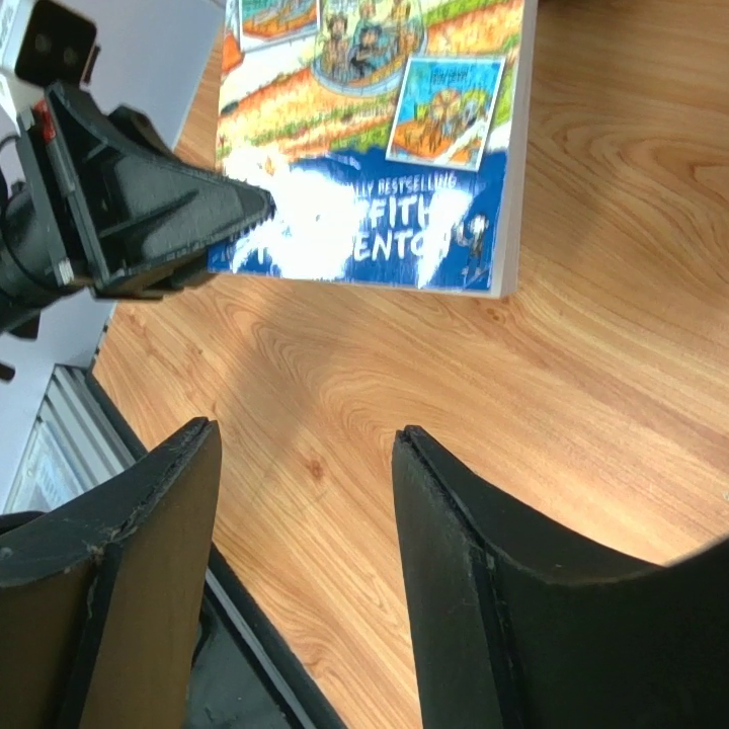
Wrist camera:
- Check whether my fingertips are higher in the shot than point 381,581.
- Yes.
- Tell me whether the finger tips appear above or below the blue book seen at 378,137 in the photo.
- The finger tips appear below the blue book seen at 378,137 in the photo.
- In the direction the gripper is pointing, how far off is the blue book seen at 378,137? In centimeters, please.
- The approach-axis offset between the TCP and the blue book seen at 378,137 is 14.5 cm.
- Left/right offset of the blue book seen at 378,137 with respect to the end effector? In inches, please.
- Lining my fingers up with the blue book seen at 378,137 takes a sideways move of 1.2 in to the right.
